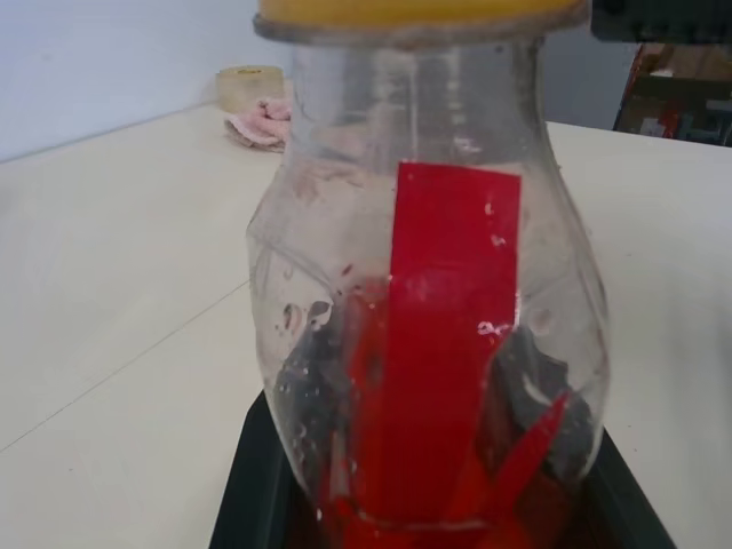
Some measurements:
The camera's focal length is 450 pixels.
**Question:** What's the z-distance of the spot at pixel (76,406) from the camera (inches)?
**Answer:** The spot at pixel (76,406) sits about 9.5 in away.

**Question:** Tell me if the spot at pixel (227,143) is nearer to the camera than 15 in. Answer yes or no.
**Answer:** no

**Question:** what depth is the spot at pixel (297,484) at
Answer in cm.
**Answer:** Its depth is about 5.9 cm.

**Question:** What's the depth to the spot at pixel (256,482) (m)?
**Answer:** Somewhere near 0.062 m.

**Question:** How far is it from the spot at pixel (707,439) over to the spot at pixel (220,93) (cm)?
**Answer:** Roughly 73.4 cm.

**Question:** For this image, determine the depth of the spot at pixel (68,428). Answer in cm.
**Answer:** I'd estimate 23.1 cm.

